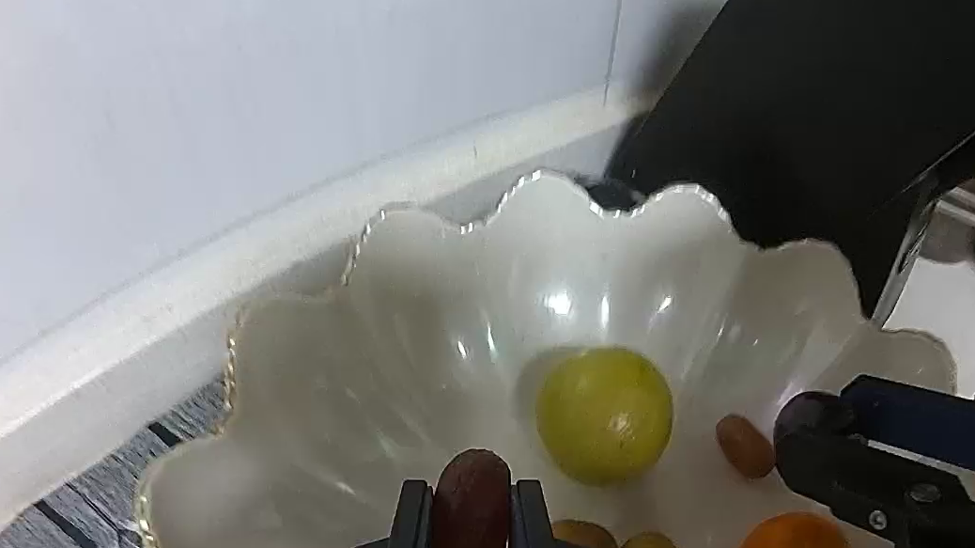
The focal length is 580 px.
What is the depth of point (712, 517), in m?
0.198
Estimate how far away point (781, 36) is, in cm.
17.9
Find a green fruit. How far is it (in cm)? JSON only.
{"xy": [604, 409], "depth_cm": 18.1}
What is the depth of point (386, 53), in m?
0.205
